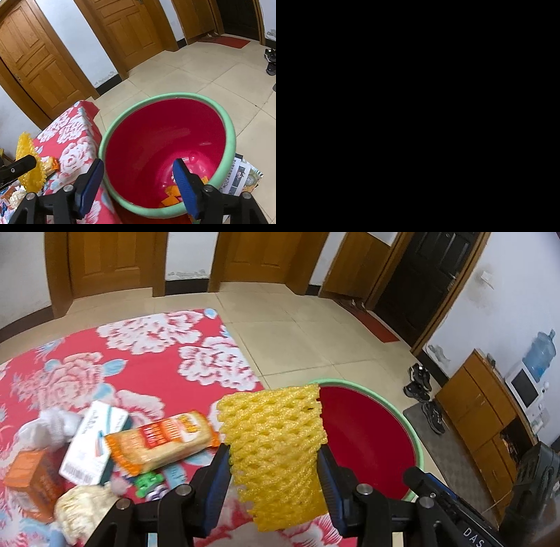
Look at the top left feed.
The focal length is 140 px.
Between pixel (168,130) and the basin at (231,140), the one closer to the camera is the basin at (231,140).
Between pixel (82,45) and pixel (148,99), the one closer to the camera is pixel (148,99).
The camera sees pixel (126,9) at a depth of five feet.
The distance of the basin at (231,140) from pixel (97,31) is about six feet.
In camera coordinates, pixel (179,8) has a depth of five feet.
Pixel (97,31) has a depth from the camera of five feet.
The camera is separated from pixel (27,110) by five feet.
